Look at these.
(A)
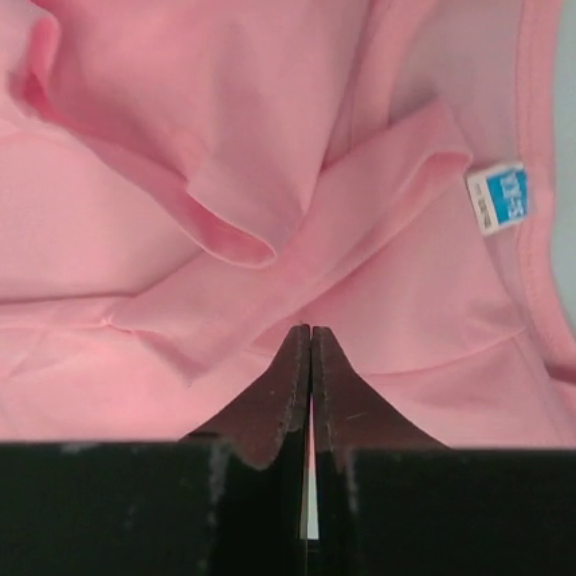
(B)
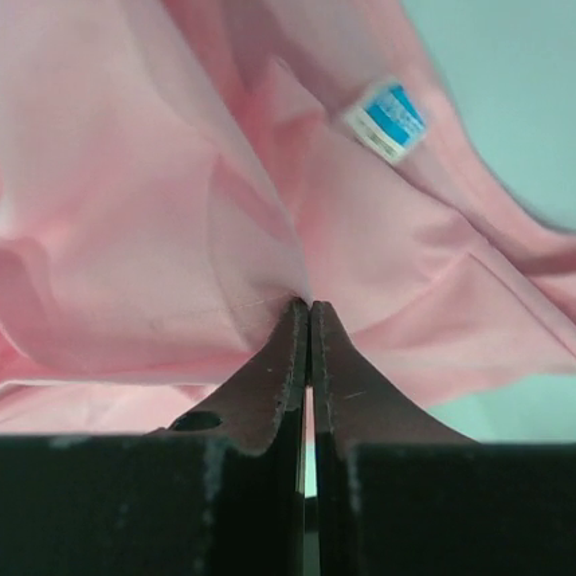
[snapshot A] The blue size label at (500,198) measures 21 millimeters across.
